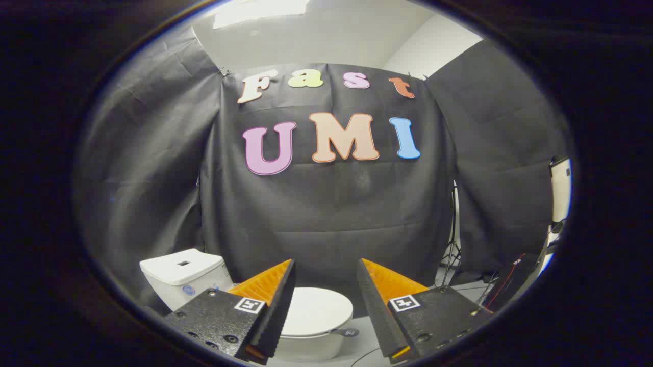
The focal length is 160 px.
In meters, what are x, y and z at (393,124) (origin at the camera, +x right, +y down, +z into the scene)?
(0.348, -0.402, 0.808)

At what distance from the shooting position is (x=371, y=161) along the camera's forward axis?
0.77m

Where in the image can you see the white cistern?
[184,278]

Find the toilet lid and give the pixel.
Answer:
(315, 310)

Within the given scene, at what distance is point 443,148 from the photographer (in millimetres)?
826

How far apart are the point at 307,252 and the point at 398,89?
4.102ft

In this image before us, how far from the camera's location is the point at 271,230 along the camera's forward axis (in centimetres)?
66.9

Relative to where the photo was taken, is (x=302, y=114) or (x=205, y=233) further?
(x=302, y=114)

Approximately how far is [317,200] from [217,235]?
1.751 ft

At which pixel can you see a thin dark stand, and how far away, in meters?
(452, 240), 0.774 meters

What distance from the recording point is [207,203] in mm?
622

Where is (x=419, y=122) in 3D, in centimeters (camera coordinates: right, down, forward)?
(54.6, -46.2, 83.9)

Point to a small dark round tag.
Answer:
(349, 332)

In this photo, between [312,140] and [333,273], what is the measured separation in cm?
71.8

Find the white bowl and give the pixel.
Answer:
[308, 349]

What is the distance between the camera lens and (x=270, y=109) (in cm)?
76.3

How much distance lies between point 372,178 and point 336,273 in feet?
1.75

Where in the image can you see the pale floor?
(365, 344)

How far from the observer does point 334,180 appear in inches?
28.69

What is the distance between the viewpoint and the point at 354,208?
71.4cm

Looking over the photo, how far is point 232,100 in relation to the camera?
746 millimetres
